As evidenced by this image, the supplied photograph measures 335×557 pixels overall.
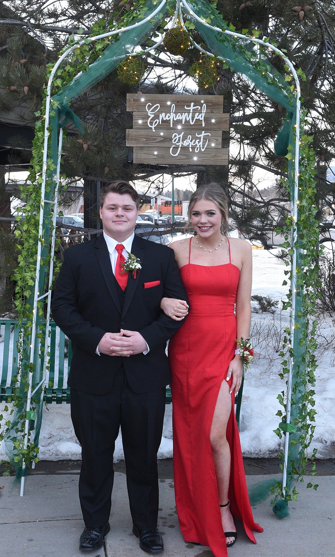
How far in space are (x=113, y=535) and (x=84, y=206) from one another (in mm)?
5244

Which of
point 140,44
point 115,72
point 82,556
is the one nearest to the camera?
point 82,556

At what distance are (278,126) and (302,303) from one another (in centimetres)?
227

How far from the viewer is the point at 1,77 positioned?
4646 mm

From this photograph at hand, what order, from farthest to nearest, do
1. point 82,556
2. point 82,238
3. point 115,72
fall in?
point 82,238 > point 115,72 > point 82,556

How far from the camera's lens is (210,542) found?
9.50 ft

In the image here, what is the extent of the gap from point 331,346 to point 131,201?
4306mm

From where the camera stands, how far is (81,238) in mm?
9114

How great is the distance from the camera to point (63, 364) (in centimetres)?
445

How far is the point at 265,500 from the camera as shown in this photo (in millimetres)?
3621

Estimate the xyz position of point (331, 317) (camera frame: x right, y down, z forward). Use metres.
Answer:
(2.71, 0.65, 8.84)

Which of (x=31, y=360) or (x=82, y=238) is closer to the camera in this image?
(x=31, y=360)

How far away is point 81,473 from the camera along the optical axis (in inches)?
118

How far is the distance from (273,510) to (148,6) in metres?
3.31

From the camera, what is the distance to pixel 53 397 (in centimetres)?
420

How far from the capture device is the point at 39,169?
11.4ft

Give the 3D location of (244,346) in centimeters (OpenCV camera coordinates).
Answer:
(44, 39, 305)

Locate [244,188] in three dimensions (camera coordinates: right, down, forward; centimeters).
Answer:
(94, -110, 646)

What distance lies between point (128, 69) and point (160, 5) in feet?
2.48

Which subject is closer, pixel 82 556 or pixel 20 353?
pixel 82 556

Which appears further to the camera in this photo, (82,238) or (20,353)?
(82,238)

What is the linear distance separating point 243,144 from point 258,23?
1.33m

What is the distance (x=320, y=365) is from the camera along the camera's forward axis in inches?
230
